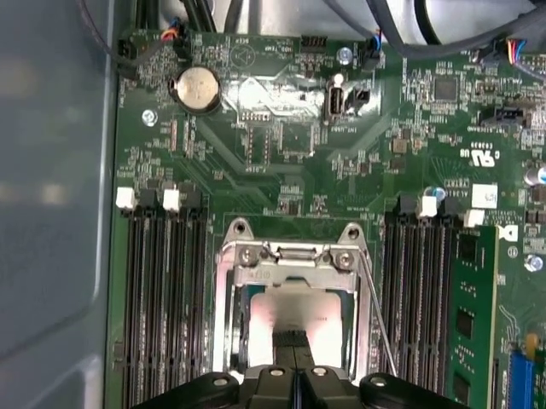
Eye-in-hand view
[request] The cpu at [274, 312] — depth?
(A) 31.4 cm
(B) 124.2 cm
(C) 62.5 cm
(D) 15.8 cm
[reply] D
[request] Tell me the distance from the viewpoint to the spot at pixel [264, 227].
(A) 9.5 cm
(B) 50.7 cm
(C) 29.0 cm
(D) 16.6 cm
[reply] D
[request] What depth would a depth sensor at the camera report for the spot at pixel [427, 319]?
(A) 33.9 cm
(B) 7.9 cm
(C) 70.0 cm
(D) 16.4 cm
[reply] D
[request] At what distance from the camera does the spot at pixel [324, 199] appear?
(A) 11.7 cm
(B) 16.7 cm
[reply] B
[request] The spot at pixel [130, 85] from the cpu at [274, 312], distance?
(A) 1.4 cm
(B) 6.2 cm
(C) 2.9 cm
(D) 13.0 cm
[reply] D
[request] Tell me the distance from the camera to the spot at pixel [321, 86].
(A) 16.7 cm
(B) 9.6 cm
[reply] A
[request] What distance is the spot at pixel [169, 117] from the camera at?
(A) 16.5 cm
(B) 10.0 cm
[reply] A
[request] what is distance of the spot at pixel [130, 85] to the camera
(A) 10.0 cm
(B) 16.5 cm
(C) 27.2 cm
[reply] B
